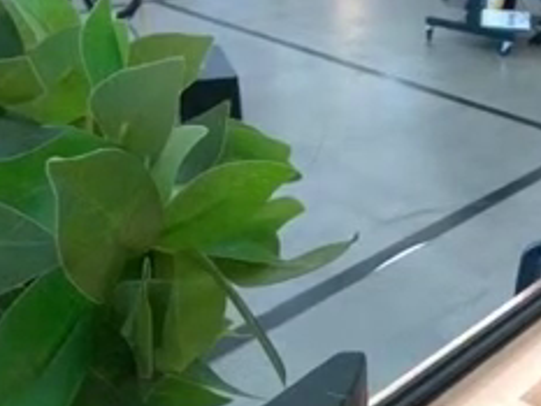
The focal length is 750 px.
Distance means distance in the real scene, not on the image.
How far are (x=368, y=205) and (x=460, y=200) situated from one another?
32.6 centimetres

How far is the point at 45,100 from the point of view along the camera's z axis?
7.87 inches

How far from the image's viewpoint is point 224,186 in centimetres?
18.4

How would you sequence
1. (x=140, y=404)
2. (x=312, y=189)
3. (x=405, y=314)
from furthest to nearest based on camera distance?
(x=312, y=189) → (x=405, y=314) → (x=140, y=404)

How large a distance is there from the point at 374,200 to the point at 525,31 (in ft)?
5.122

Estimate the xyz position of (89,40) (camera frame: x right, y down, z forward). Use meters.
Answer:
(-0.046, -0.042, 0.214)

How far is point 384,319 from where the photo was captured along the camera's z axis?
2.069 meters

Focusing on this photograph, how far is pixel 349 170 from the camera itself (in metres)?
2.878

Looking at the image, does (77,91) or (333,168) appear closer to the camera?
(77,91)

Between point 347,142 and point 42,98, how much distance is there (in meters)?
2.942

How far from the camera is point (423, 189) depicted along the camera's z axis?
268.9cm

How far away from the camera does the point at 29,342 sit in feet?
0.532

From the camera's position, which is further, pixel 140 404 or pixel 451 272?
pixel 451 272

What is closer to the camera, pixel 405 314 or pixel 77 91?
pixel 77 91

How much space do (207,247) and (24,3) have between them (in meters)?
0.090

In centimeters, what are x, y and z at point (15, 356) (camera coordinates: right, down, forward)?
(-5.0, 3.1, 16.1)

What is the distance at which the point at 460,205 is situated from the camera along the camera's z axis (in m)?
2.552

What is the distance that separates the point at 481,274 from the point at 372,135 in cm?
108.9

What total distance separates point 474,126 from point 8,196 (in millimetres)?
3090

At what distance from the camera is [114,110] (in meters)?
0.191

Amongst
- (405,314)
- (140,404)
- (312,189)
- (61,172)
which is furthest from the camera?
(312,189)

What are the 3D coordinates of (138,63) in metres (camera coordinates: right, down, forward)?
(-0.034, -0.037, 0.216)

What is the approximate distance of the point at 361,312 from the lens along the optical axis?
2109 millimetres
